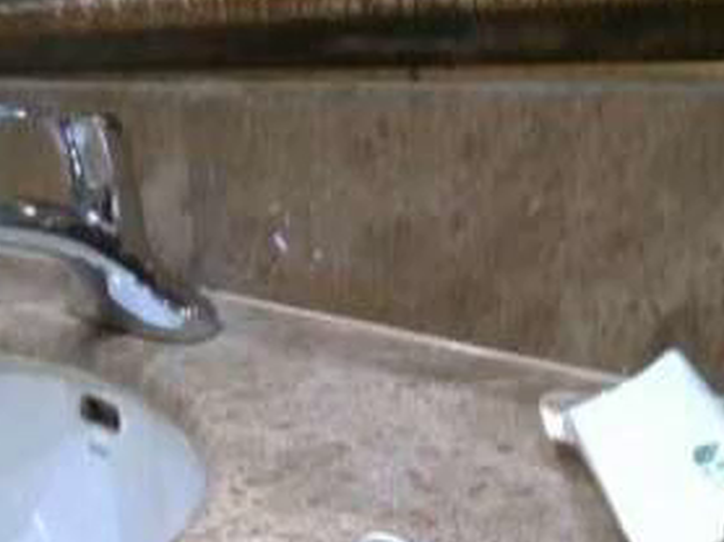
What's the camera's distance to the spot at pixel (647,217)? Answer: 45.8 cm
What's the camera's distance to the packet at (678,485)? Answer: 31.0 cm
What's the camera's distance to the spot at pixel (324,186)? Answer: 59.4 cm
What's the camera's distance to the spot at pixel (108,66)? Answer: 74.9 cm
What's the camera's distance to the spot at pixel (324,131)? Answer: 58.8 cm
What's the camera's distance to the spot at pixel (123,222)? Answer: 58.3 cm
